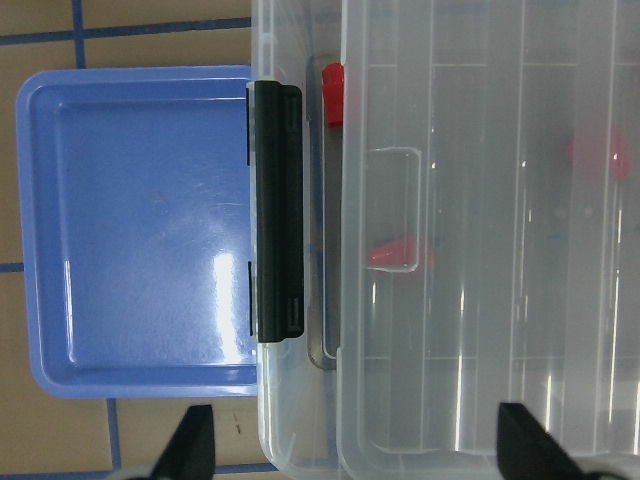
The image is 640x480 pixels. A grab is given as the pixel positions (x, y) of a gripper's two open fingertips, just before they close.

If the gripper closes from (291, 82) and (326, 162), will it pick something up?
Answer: No

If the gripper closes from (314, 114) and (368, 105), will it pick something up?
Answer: Yes

